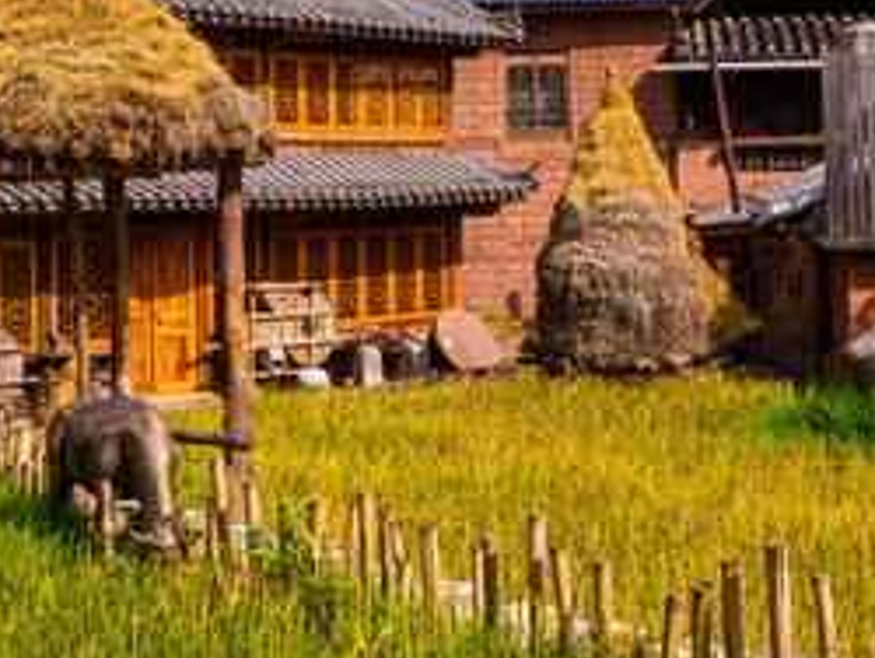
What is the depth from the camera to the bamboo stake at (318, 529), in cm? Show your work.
Edge pixels: (316, 498), (319, 566)
Real size across the view ≈ 28.3 cm
Apparent size = √((319 − 316)² + (566 − 498)²) = 68 px
Focal length ≈ 1510 px
Depth = focal length × real size / apparent size = 1510 × 28.3 / 68 = 628.4 cm
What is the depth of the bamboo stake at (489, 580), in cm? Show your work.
Edge pixels: (489, 533), (493, 628)
Real size across the view ≈ 33.8 cm
Apparent size = √((493 − 489)² + (628 − 533)²) = 95 px
Depth = focal length × real size / apparent size = 1510 × 33.8 / 95 = 537.2 cm
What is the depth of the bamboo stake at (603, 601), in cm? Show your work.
Edge pixels: (602, 560), (605, 642)
Real size across the view ≈ 27.4 cm
Apparent size = √((605 − 602)² + (642 − 560)²) = 82 px
Depth = focal length × real size / apparent size = 1510 × 27.4 / 82 = 504.6 cm
